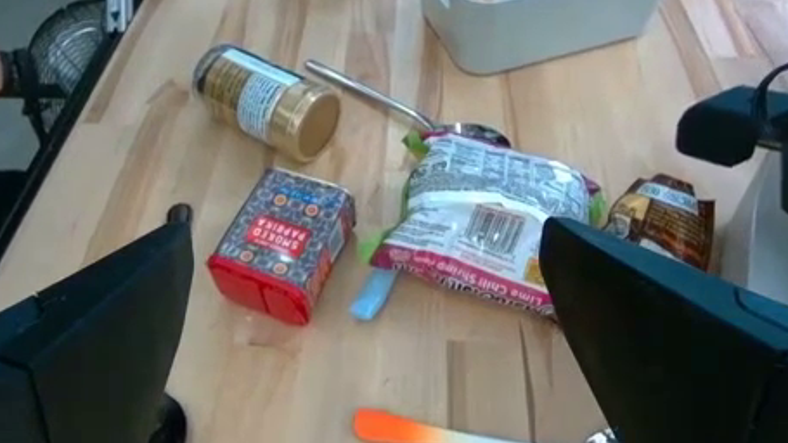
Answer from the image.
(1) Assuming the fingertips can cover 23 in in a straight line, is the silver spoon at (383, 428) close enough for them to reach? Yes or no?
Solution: yes
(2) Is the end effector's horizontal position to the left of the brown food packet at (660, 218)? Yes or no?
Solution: yes
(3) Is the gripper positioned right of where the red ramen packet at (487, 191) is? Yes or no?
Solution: no
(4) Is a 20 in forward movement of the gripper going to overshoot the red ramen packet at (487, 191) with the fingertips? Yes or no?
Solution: yes
